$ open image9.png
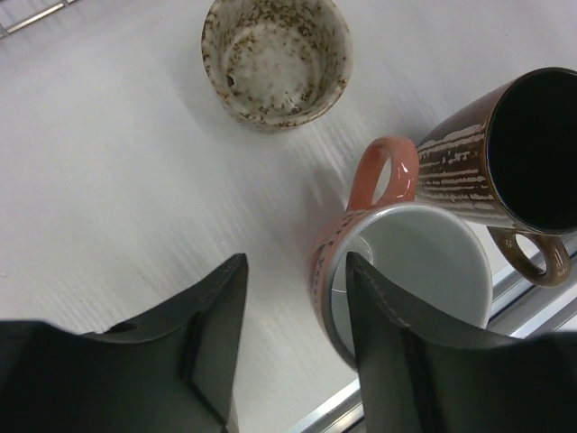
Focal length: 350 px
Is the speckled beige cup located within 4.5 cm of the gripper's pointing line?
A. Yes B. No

A. Yes

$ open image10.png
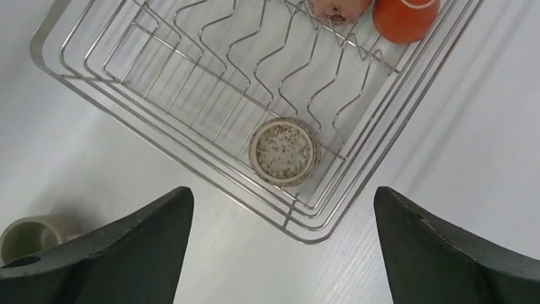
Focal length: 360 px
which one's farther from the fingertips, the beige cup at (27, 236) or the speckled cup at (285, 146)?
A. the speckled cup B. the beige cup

B. the beige cup

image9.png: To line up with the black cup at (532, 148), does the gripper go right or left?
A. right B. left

A. right

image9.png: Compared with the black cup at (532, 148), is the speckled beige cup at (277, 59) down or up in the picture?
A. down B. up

B. up

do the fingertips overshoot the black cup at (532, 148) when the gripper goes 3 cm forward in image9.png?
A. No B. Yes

A. No

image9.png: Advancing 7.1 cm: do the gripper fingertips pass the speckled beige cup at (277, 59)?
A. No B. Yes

A. No

